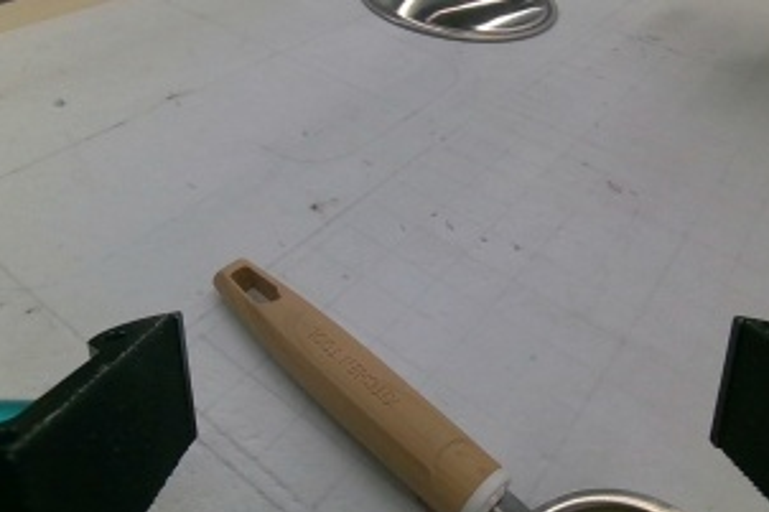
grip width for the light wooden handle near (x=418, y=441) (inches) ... 1
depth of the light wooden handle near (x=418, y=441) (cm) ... 15
